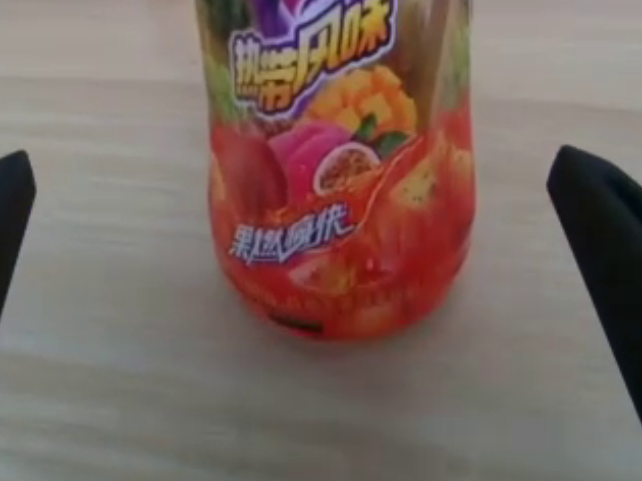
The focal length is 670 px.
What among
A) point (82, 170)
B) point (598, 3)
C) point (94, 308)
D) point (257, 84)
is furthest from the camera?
point (598, 3)

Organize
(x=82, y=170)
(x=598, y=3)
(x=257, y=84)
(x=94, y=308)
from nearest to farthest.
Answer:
(x=257, y=84)
(x=94, y=308)
(x=82, y=170)
(x=598, y=3)

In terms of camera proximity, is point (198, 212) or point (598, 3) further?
point (598, 3)

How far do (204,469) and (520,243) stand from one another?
99 mm

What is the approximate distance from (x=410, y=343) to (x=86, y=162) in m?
0.123

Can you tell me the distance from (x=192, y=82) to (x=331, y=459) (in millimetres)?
162

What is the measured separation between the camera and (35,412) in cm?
14.5

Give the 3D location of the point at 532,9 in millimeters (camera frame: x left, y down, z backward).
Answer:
(-87, -96, -282)

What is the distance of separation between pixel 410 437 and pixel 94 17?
0.823 feet

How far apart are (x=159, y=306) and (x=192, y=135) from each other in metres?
0.076

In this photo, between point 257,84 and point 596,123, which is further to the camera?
point 596,123

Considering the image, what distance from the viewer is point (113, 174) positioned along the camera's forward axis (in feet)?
0.682

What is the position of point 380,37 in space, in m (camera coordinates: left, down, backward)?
(-0.010, -0.036, -0.120)

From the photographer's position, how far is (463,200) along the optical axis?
15.4 centimetres

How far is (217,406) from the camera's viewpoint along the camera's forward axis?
146mm

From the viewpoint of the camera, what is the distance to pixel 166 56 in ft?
0.873

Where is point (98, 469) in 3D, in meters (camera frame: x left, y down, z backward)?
(0.046, 0.047, -0.135)

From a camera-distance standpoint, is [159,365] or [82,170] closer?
[159,365]

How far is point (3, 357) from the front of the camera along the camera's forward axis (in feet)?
0.512

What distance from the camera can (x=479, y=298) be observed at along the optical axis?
16.8 cm

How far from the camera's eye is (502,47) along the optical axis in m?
0.258

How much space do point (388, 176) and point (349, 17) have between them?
0.115 ft

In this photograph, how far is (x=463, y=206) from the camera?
0.506 ft
